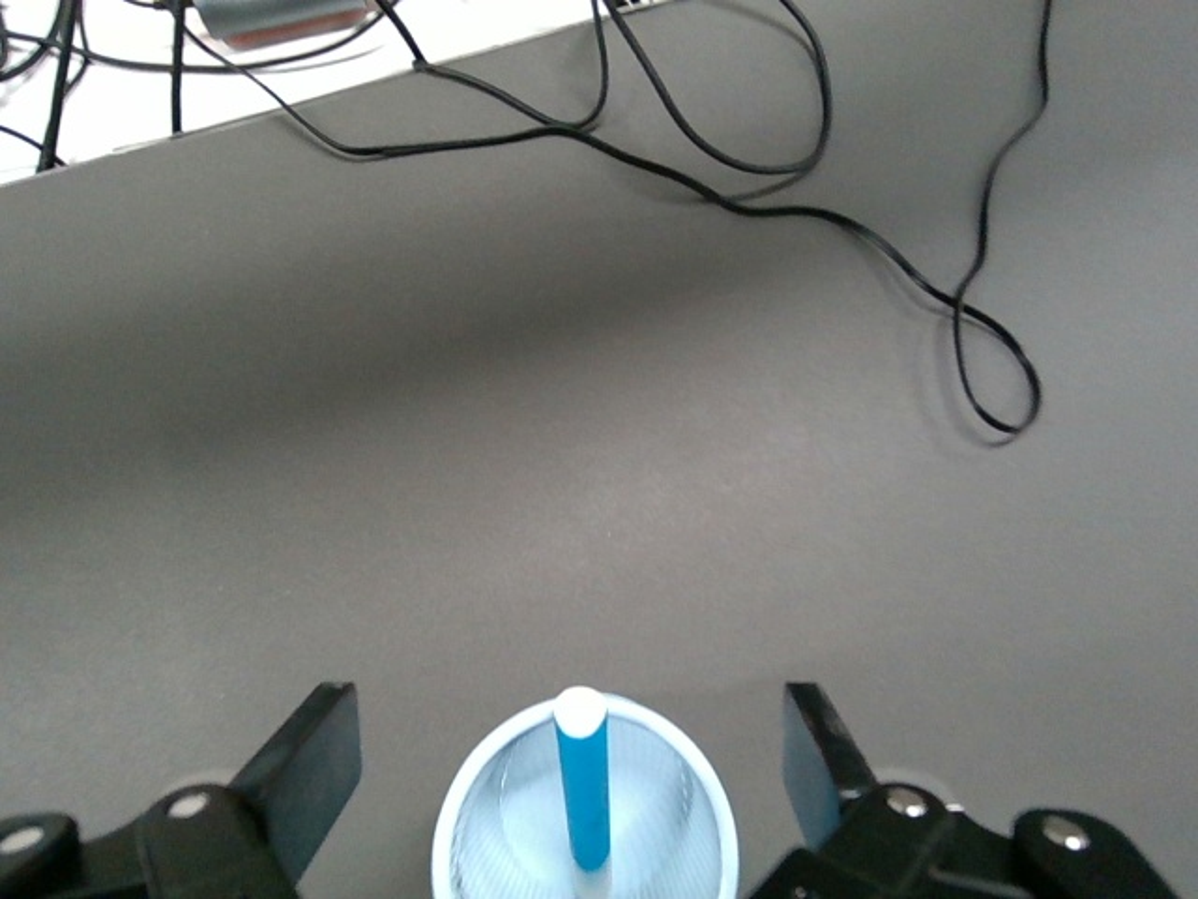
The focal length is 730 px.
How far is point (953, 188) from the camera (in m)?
0.406
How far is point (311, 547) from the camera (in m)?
0.335
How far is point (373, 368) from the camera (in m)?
0.364
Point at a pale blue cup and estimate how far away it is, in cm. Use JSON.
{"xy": [461, 825], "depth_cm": 21.3}
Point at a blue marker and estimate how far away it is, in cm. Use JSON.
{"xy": [583, 798], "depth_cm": 21.6}
